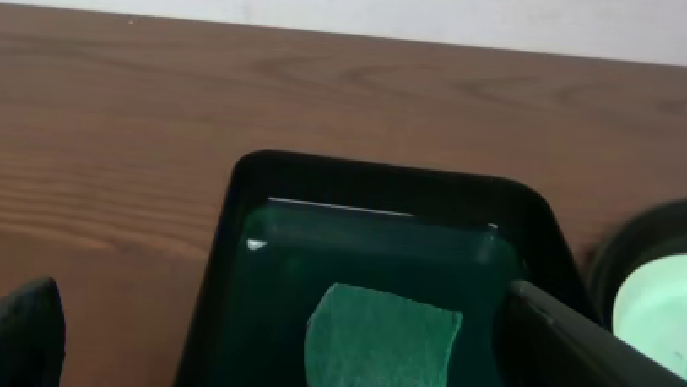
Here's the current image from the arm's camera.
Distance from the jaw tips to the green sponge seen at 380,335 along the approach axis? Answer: 10.7 cm
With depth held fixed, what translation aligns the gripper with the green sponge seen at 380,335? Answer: 4.6 cm right and 12.6 cm down
